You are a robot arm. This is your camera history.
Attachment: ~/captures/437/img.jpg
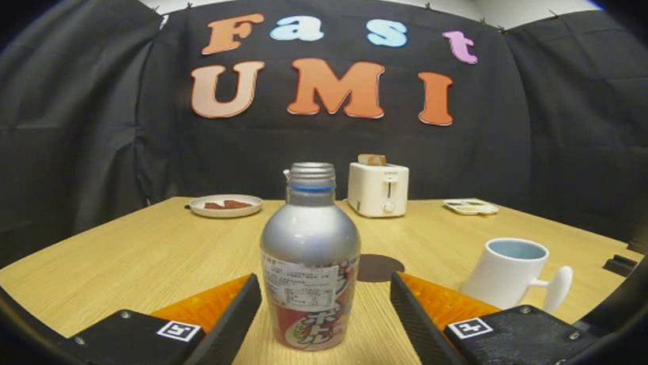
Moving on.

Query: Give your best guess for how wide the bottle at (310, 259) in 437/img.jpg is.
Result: 6.4 centimetres or so.
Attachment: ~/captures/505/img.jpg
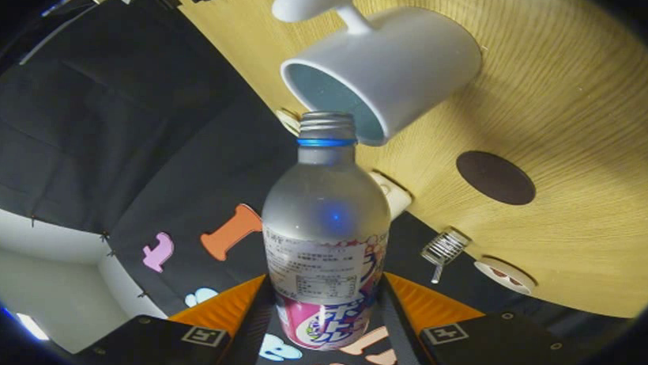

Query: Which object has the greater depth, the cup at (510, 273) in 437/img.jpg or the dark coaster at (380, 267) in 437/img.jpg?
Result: The dark coaster, it's more distant.
